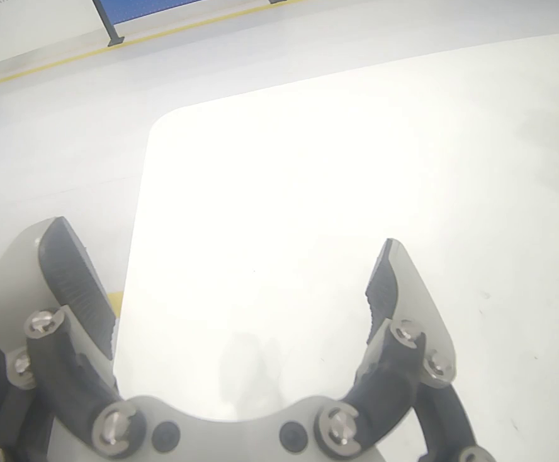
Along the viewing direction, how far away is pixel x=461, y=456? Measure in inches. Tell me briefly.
Pixel x=461, y=456 appears at a camera distance of 2.6 in.
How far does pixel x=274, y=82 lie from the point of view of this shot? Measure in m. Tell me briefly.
Measured from the camera, pixel x=274, y=82 is 1.797 m away.
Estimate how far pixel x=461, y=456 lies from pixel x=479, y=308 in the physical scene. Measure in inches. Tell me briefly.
Pixel x=461, y=456 lies at a distance from pixel x=479, y=308 of about 8.2 in.
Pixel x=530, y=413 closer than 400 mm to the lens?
Yes
